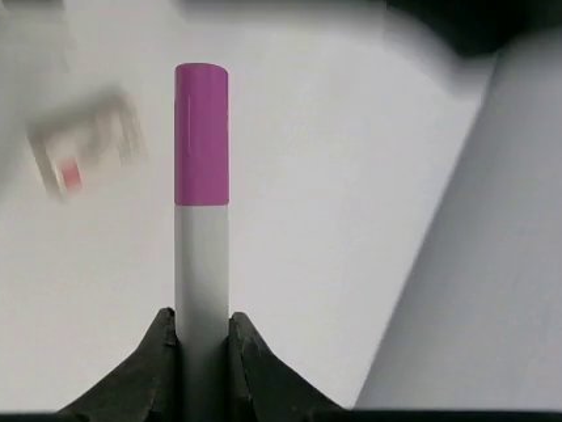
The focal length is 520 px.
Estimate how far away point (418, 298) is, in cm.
62.3
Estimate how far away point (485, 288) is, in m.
0.580
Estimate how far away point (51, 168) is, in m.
0.245
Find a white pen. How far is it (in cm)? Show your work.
Pixel: (201, 102)
Edge pixels: (176, 310), (228, 309)
Span in pixels = sqrt((228 - 176)^2 + (310 - 309)^2) = 52 px
Real span: about 1.2 cm
Distance = focal length * real span / span in pixels = 520 * 1.2 / 52 = 12.0 cm
